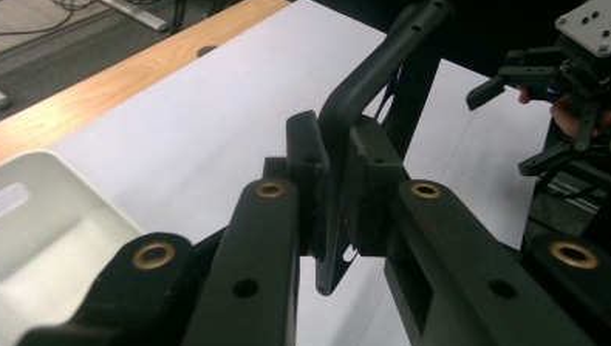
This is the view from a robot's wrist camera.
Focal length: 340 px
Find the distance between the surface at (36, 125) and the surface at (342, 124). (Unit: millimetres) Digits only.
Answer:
475
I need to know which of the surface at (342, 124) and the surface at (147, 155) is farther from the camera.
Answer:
surface at (147, 155)
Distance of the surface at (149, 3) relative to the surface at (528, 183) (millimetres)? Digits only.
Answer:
2057
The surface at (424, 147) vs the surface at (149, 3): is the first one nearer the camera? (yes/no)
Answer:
yes
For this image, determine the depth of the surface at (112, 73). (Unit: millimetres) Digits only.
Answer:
501
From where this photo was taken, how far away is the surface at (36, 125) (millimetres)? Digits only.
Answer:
422
